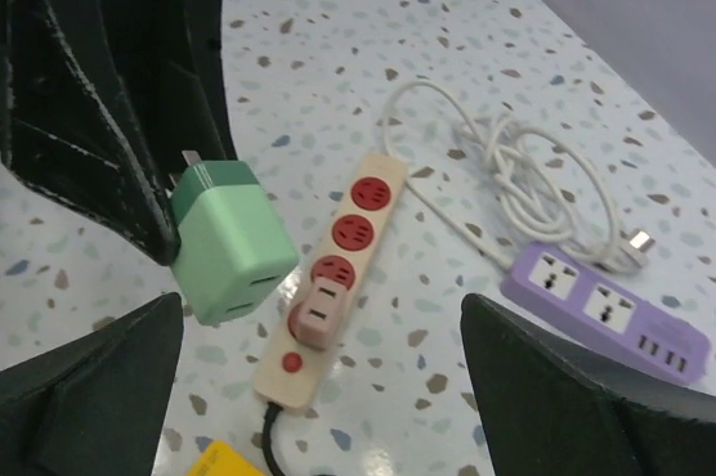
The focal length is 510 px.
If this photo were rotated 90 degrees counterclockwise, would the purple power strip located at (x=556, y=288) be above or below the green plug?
above
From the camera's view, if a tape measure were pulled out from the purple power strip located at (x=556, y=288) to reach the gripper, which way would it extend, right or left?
left
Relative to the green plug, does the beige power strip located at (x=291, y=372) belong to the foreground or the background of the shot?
the background
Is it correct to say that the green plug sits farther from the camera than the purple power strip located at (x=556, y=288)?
no
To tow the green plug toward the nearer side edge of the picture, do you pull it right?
no
